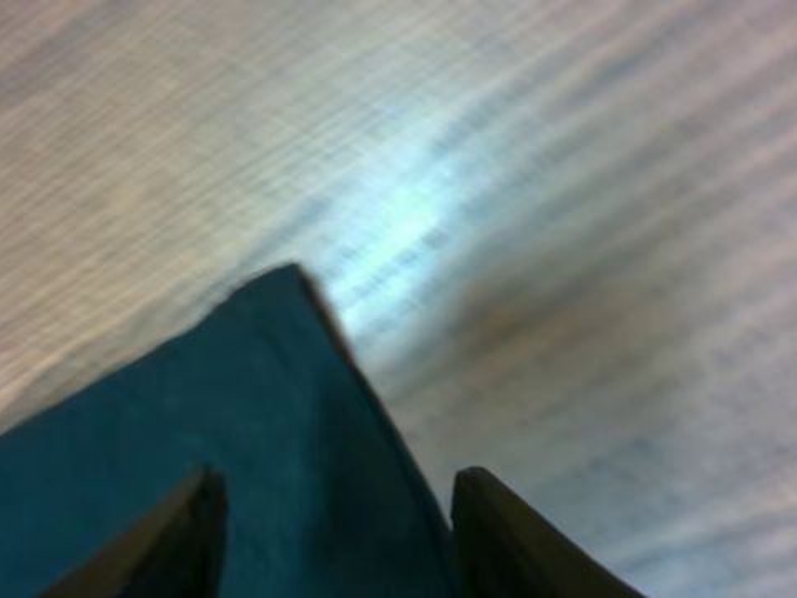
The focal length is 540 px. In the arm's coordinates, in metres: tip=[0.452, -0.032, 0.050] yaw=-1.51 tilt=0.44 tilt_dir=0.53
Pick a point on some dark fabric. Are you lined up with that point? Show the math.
Dark fabric: pixel (244, 399)
Going straight down, the gripper lands at: (380, 414)
Offset right in the image ~ -0.041 m
Offset up in the image ~ 0.002 m
Image right, in the arm's axes = (cos(yaw), sin(yaw)) = (cos(-1.51), sin(-1.51)) = (0.061, -0.998)
Image up, in the arm's axes = (-sin(yaw), cos(yaw)) = (0.998, 0.061)
Move = offset right * image right + offset up * image up = -0.041 * (0.061, -0.998) + 0.002 * (0.998, 0.061) = (-0.001, 0.041) m
Target = tip + move = (0.452, -0.032) + (-0.001, 0.041) = (0.451, 0.009) m
Distance to move = sqrt((-0.001)**2 + 0.041**2) = 0.041 m
Lined up (within 0.02 m)? 0.041 >= 0.02, so no
